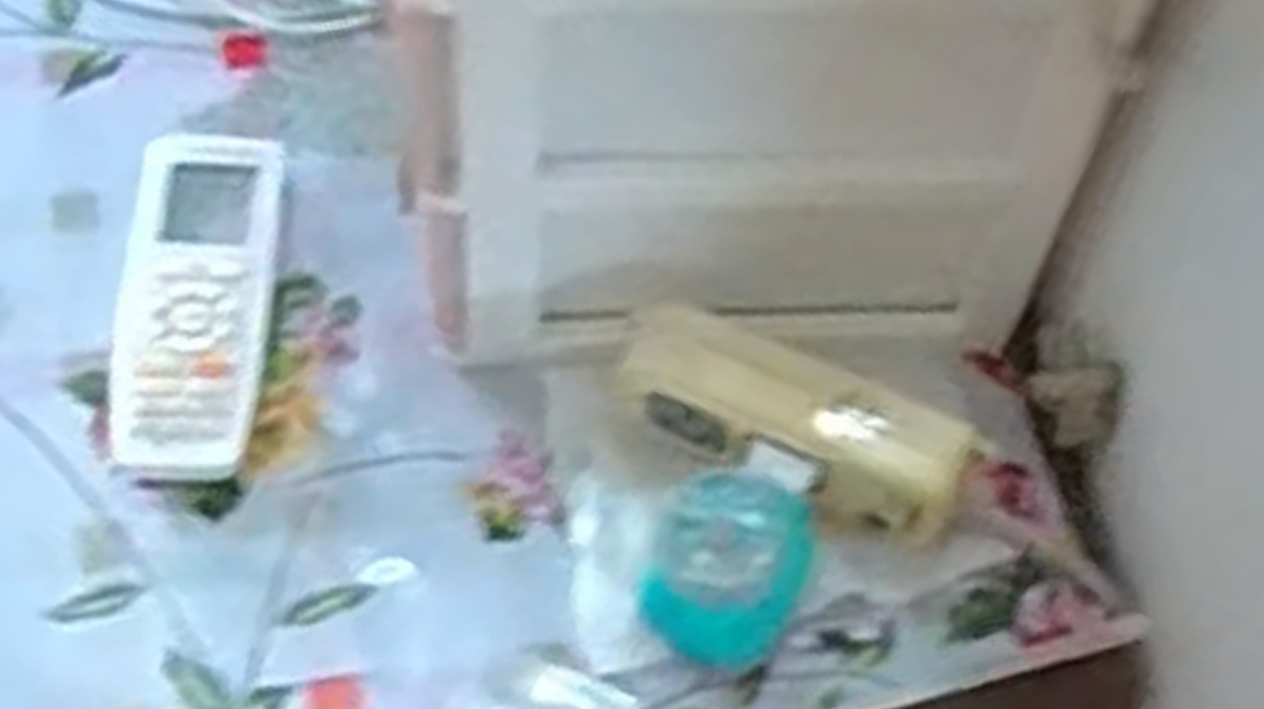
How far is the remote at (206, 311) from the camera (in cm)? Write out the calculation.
Edge pixels: (215, 137), (173, 484)
True span ~ 13.7 cm
Apparent span = sqrt((215 - 173)**2 + (484 - 137)**2) = 350 px
Focal length ~ 1860 px
Distance = focal length * true span / apparent span = 1860 * 13.7 / 350 = 72.8 cm
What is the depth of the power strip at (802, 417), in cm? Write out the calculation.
Edge pixels: (623, 347), (962, 499)
True span ~ 14.2 cm
Apparent span = sqrt((962 - 623)**2 + (499 - 347)**2) = 372 px
Distance = focal length * true span / apparent span = 1860 * 14.2 / 372 = 71.0 cm
